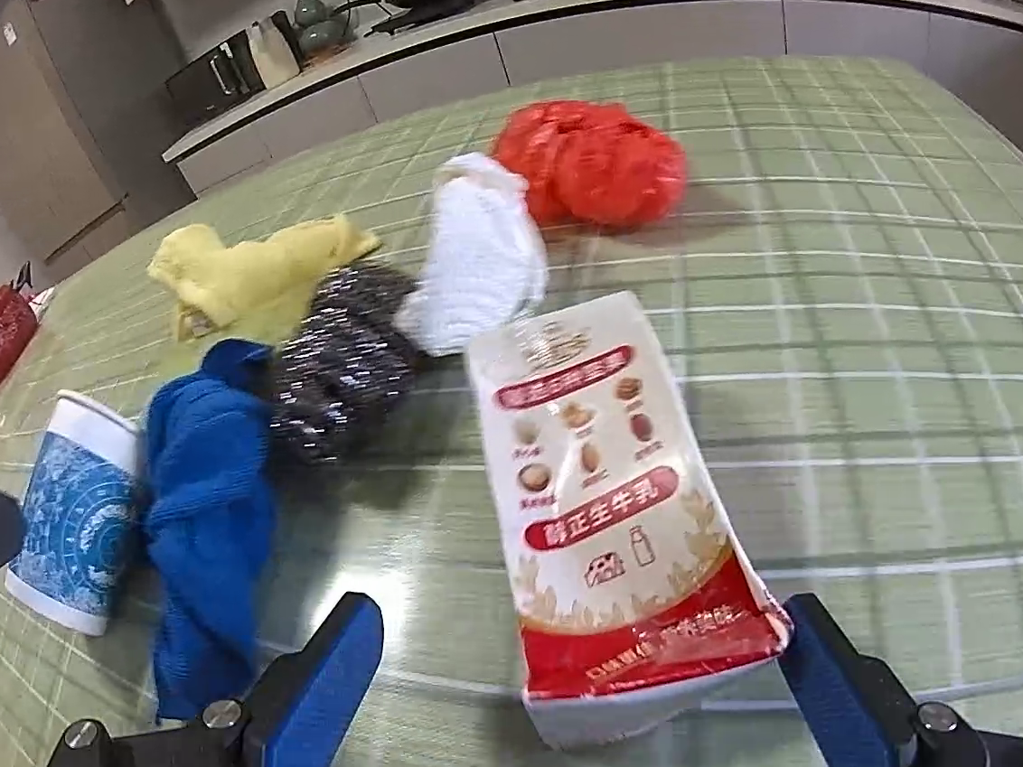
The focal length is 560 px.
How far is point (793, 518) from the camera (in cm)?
13.3
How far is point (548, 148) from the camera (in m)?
0.213
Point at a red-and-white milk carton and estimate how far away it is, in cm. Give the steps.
Position in the image: (617, 500)
Edges: (506, 559), (705, 466)
Size in pixels = √((705 − 506)² + (559 − 466)²) = 220 px
Actual size ≈ 4.4 cm
Depth = focal length × actual size / size in pixels = 560 × 4.4 / 220 = 11.2 cm
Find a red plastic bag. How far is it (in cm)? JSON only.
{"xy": [590, 161], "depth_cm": 20.2}
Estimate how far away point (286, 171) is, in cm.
41.9
